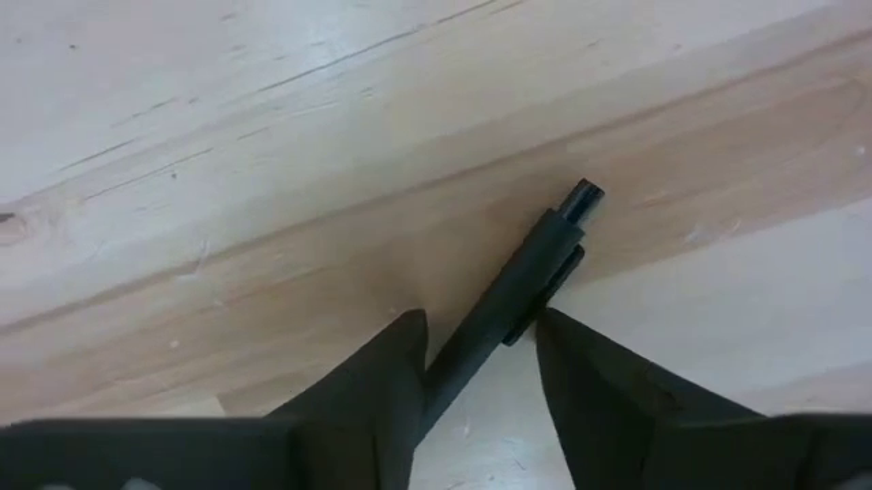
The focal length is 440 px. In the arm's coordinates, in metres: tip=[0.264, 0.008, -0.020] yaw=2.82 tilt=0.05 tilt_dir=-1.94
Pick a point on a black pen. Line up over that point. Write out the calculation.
Black pen: at (525, 278)
Where the gripper would land: (481, 322)
Offset right in the image ≈ 0.009 m
Offset up in the image ≈ 0.015 m
Image right, in the arm's axes = (cos(yaw), sin(yaw)) = (cos(2.82), sin(2.82)) = (-0.949, 0.316)
Image up, in the arm's axes = (-sin(yaw), cos(yaw)) = (-0.316, -0.949)
Move = offset right · image right + offset up · image up = 0.009 · (-0.949, 0.316) + 0.015 · (-0.316, -0.949) = (-0.013, -0.011) m
New position = tip + move = (0.264, 0.008) + (-0.013, -0.011) = (0.251, -0.003) m
Distance to move = √((-0.013)² + (-0.011)²) = 0.017 m
Lined up before moving (within 0.02 m)? 0.017 < 0.02, so yes
